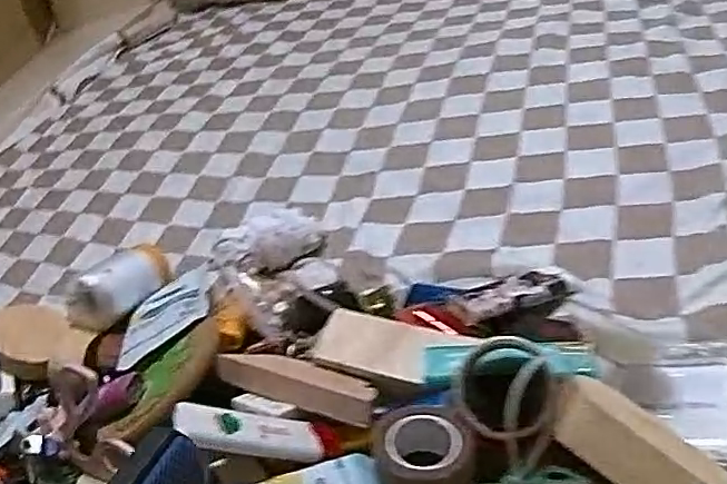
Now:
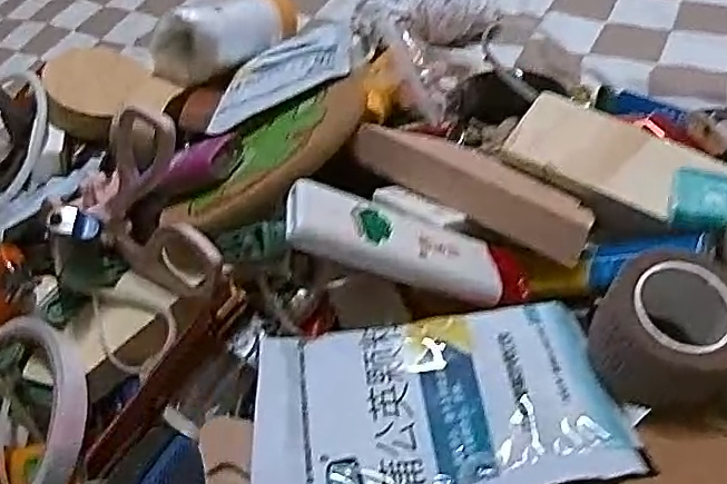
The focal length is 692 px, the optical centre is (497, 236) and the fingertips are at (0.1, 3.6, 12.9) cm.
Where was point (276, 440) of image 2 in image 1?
out of view
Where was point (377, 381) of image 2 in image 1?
out of view
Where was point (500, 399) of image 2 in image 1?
out of view
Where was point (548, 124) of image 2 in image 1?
[341, 331]
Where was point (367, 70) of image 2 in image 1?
[222, 306]
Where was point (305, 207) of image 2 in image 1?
[184, 420]
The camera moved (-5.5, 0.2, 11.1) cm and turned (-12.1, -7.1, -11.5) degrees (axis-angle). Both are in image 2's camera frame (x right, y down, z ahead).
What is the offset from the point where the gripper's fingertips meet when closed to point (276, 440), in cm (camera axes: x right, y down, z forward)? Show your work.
Same point in image 1: out of view, so can't triangulate
Depth by eye ≈ 16.2 cm
Right of the camera ≈ -5.6 cm
Down from the camera ≈ 5.1 cm
Offset = (right, down, depth) - fingertips = (-5.6, 5.1, 16.2) - (0.1, 3.6, 12.9) = (-5.7, 1.5, 3.3) cm
Is that point where the fingertips would close? no
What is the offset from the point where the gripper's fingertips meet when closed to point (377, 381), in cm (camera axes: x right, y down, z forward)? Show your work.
Same point in image 1: out of view, so can't triangulate
Depth by eye ≈ 18.0 cm
Right of the camera ≈ -3.2 cm
Down from the camera ≈ 3.9 cm
Offset = (right, down, depth) - fingertips = (-3.2, 3.9, 18.0) - (0.1, 3.6, 12.9) = (-3.3, 0.3, 5.1) cm
Is that point where the fingertips would close? no
